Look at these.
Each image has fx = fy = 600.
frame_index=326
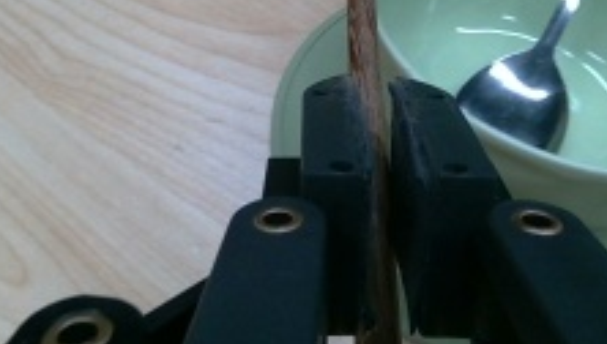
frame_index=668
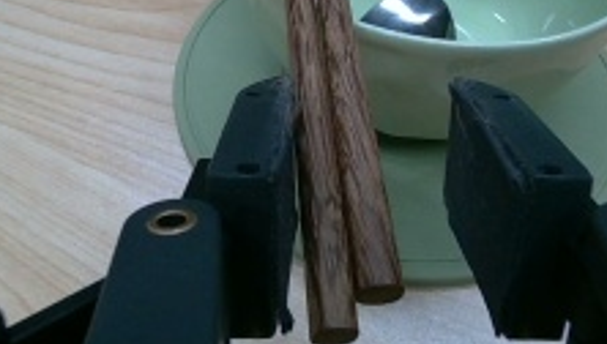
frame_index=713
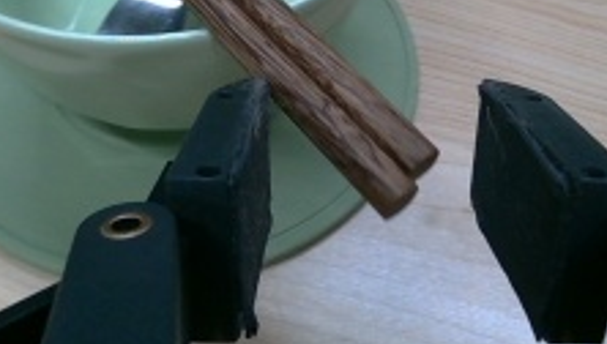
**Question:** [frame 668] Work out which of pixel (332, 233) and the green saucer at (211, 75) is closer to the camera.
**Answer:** pixel (332, 233)

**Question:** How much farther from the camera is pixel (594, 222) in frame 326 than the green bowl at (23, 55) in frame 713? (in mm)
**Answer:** 23 mm

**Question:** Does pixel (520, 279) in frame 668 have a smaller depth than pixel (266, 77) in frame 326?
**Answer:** yes

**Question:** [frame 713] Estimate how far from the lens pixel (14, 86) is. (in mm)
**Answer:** 187 mm

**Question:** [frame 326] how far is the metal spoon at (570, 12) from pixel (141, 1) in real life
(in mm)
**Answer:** 165 mm

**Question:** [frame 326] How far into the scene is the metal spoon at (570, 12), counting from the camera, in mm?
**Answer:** 184 mm

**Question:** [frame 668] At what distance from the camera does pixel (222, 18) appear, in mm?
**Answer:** 227 mm

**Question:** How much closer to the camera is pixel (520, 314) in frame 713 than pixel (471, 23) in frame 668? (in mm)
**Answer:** 59 mm

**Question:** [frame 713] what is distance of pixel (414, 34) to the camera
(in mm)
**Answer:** 211 mm

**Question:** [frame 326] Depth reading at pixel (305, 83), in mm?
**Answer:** 215 mm

